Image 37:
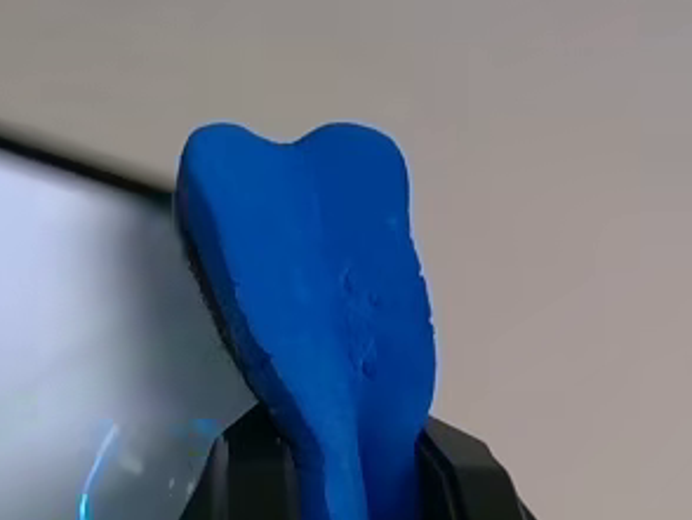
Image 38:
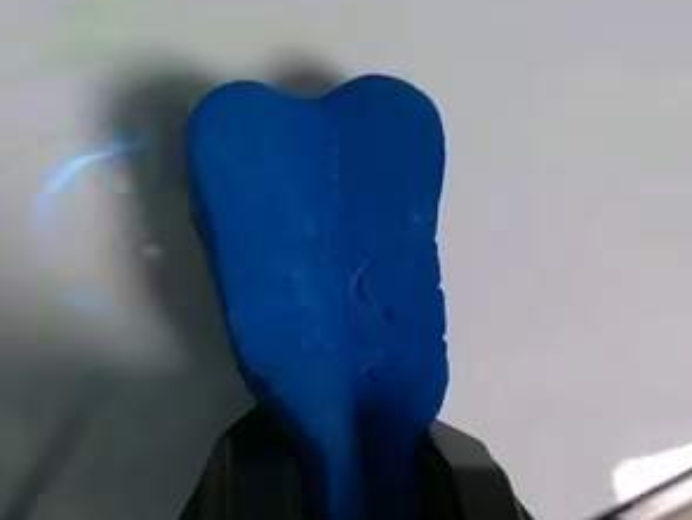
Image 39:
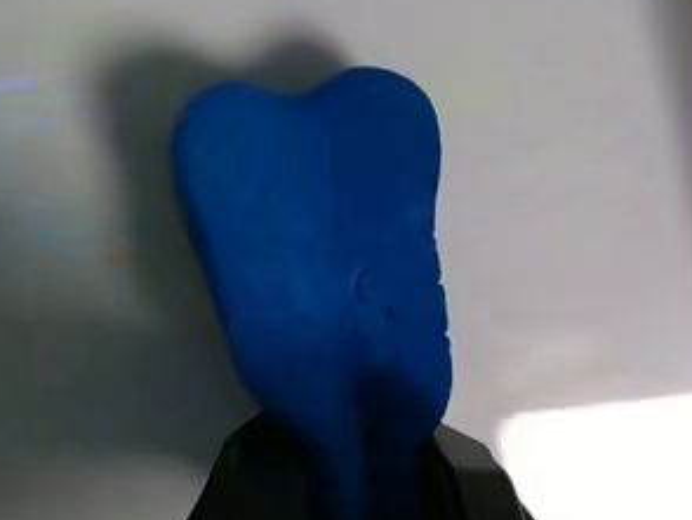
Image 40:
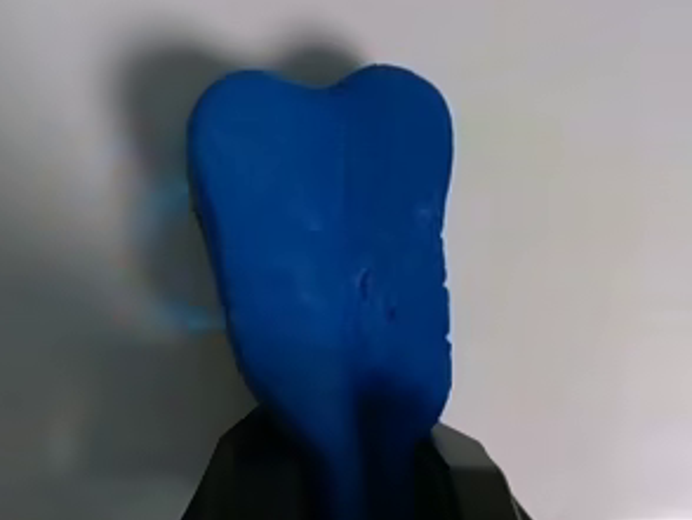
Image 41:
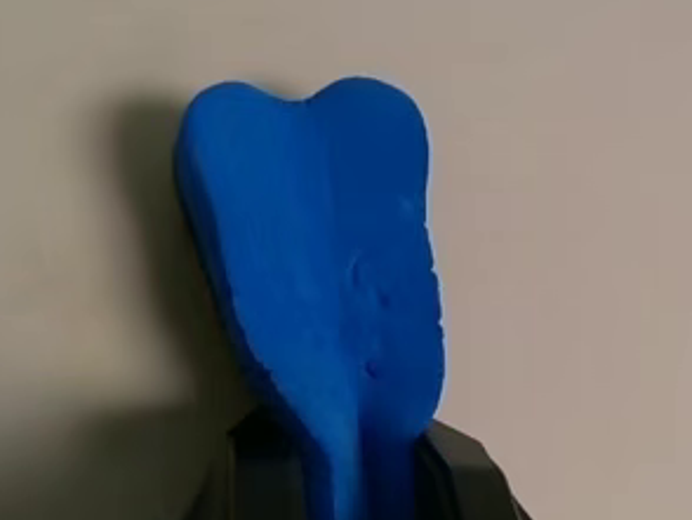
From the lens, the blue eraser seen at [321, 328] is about 11.8 cm away.
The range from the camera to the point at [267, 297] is 11.5 cm.
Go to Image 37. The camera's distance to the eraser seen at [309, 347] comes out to 11.7 cm.
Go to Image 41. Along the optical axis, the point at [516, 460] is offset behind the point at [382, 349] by 2.3 cm.
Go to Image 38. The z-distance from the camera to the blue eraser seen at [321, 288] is 12.3 cm.
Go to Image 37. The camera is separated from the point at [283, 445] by 11.0 cm.
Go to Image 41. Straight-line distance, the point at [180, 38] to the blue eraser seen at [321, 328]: 5.0 cm.
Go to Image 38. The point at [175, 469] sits 15.8 cm from the camera.
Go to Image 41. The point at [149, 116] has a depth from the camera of 13.7 cm.
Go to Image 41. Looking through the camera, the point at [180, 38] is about 13.9 cm away.
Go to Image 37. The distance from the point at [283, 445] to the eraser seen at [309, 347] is 1.4 cm.
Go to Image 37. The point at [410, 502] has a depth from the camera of 11.4 cm.
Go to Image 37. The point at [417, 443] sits 11.8 cm from the camera.
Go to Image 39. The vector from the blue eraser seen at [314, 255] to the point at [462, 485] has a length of 3.7 cm.
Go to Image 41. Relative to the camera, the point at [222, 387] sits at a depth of 13.6 cm.
